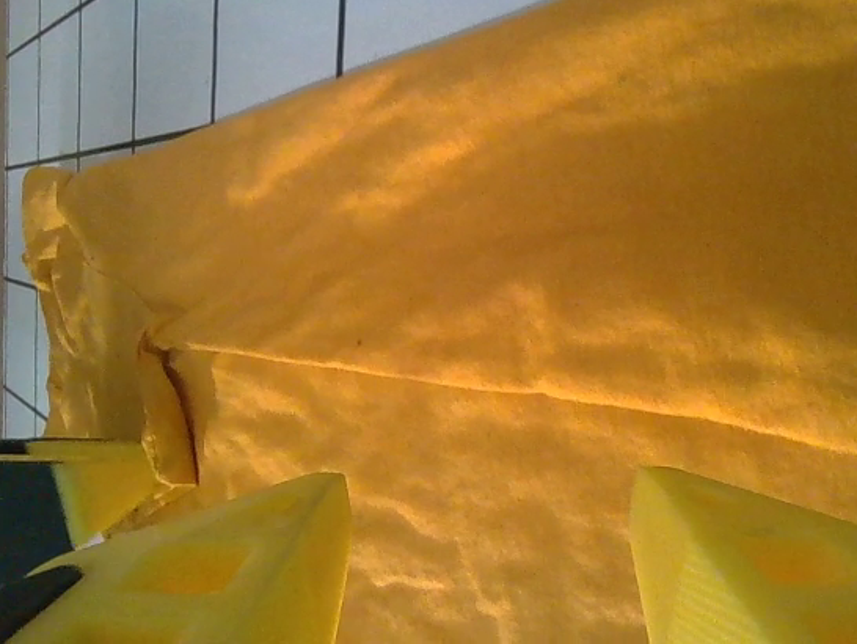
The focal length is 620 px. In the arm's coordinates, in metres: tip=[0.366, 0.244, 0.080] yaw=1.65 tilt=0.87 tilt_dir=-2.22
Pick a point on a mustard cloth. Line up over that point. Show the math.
Mustard cloth: pixel (653, 219)
Going straight down, the gripper lands at: (675, 437)
Error right in the image ~ -0.003 m
Error up in the image ~ 0.049 m
Image right, in the arm's axes = (cos(yaw), sin(yaw)) = (cos(1.65), sin(1.65)) = (-0.079, 0.997)
Image up, in the arm's axes = (-sin(yaw), cos(yaw)) = (-0.997, -0.079)
Move = error right * image right + error up * image up = -0.003 * (-0.079, 0.997) + 0.049 * (-0.997, -0.079) = (-0.049, -0.007) m
Goal = tip + move = (0.366, 0.244) + (-0.049, -0.007) = (0.317, 0.237) m
Length of the move = sqrt((-0.049)**2 + (-0.007)**2) = 0.049 m
Lined up before moving (within 0.02 m)? 0.049 >= 0.02, so no
